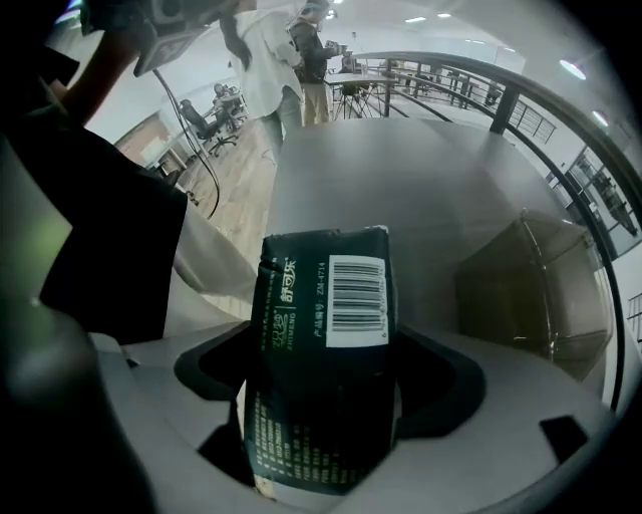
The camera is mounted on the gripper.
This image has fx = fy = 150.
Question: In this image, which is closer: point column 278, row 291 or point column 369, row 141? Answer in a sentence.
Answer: Point column 278, row 291 sits closer.

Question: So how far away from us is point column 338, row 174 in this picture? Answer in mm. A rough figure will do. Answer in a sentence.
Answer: It's about 246 mm away.

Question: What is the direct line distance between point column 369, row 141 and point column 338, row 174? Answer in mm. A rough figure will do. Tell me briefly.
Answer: About 145 mm, straight-line.

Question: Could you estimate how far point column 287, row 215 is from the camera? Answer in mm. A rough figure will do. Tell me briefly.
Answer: Roughly 220 mm.

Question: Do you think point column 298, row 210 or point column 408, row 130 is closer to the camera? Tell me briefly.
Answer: Going with point column 298, row 210.

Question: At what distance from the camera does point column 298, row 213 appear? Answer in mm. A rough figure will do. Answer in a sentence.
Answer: The depth is 218 mm.

